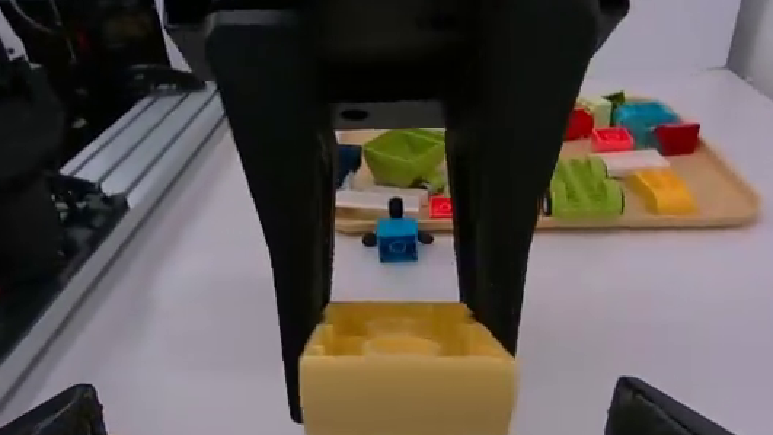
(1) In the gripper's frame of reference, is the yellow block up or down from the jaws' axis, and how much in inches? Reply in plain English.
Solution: 0.4 in up in the wrist view.
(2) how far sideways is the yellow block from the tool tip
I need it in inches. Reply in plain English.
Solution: That's 0.3 in to the right.
